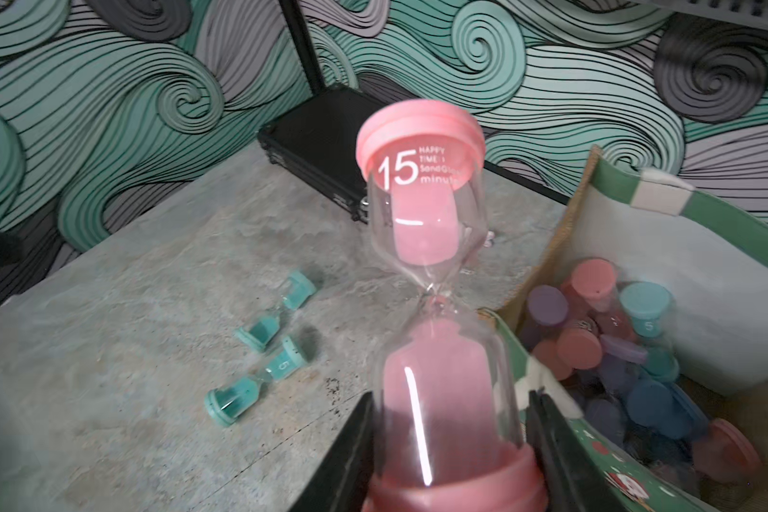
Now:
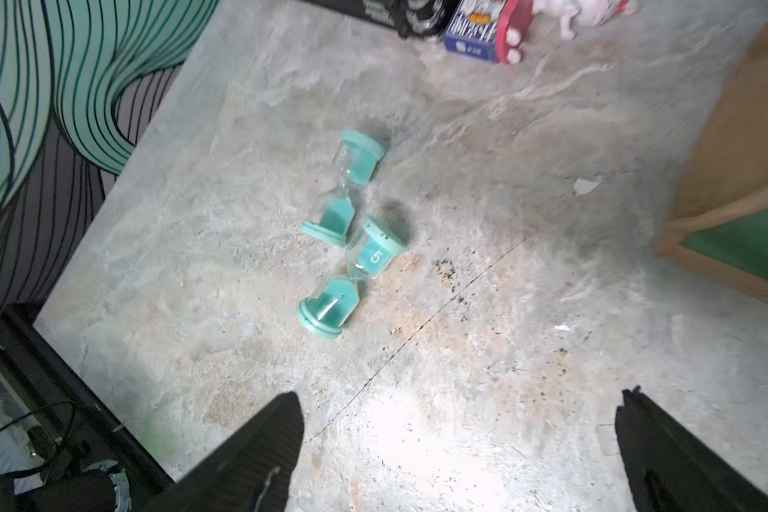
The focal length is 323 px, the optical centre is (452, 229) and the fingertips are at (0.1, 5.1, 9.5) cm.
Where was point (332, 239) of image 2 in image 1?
[255, 346]
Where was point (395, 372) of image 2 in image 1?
[266, 467]
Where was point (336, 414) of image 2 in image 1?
[198, 502]
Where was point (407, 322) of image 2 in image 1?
[290, 424]
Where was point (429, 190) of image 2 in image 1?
[339, 324]
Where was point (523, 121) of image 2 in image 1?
[414, 292]
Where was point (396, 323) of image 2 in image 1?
[281, 424]
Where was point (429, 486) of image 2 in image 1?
out of view
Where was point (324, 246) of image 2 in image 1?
[245, 350]
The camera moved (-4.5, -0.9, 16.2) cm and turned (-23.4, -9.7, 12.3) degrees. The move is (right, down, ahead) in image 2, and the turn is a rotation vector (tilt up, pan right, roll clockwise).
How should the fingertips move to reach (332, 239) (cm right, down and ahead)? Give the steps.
In image 1: (255, 346)
Lens distortion: small, but non-square pixels can throw off triangulation
Depth by eye ≈ 31.0 cm
Right of the camera = (x − centre x) × depth ÷ focal length = (332 − 452) × 31.0 ÷ 323 = -11.5 cm
Down from the camera = (y − centre y) × depth ÷ focal length = (239 − 229) × 31.0 ÷ 323 = 1.0 cm
From the fingertips = (right, down, depth) − fingertips = (-11.5, 1.0, 31.0) − (0.1, 5.1, 9.5) = (-11.6, -4.1, 21.5) cm
Between the fingers? no
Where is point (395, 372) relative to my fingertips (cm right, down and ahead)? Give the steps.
In image 1: (266, 467)
Lens distortion: small, but non-square pixels can throw off triangulation
Depth by eye ≈ 28.1 cm
Right of the camera ≈ -4.9 cm
Down from the camera ≈ 11.6 cm
From the fingertips = (right, down, depth) − fingertips = (-4.9, 11.6, 28.1) − (0.1, 5.1, 9.5) = (-5.0, 6.5, 18.6) cm
Between the fingers? no
